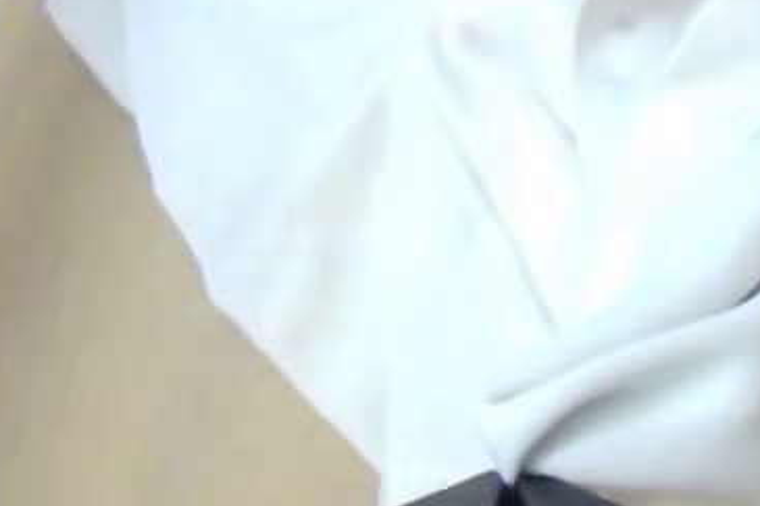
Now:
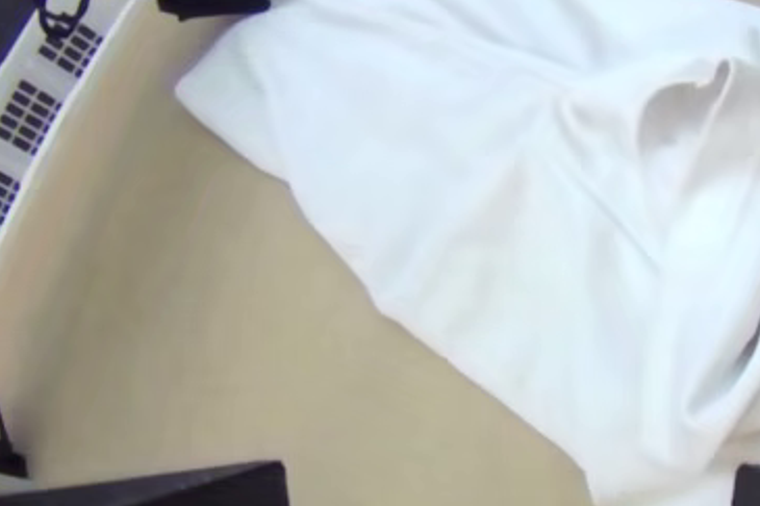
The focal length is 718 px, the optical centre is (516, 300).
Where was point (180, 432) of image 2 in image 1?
[37, 418]
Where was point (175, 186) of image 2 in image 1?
[47, 120]
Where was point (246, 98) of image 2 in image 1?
[108, 17]
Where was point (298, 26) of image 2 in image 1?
out of view
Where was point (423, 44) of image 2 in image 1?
out of view
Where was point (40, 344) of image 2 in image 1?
out of view
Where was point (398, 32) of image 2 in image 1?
out of view
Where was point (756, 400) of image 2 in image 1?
out of view
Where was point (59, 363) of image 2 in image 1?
out of view
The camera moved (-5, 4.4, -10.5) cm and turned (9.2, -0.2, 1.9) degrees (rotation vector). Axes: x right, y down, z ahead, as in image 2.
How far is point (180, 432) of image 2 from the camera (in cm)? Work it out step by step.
Match in image 1: (37, 418)
Lens distortion: too large to triangulate
Depth by eye ≈ 43.6 cm
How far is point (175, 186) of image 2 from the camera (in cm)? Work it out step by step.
Match in image 1: (47, 120)
Lens distortion: too large to triangulate
Depth by eye ≈ 52.3 cm
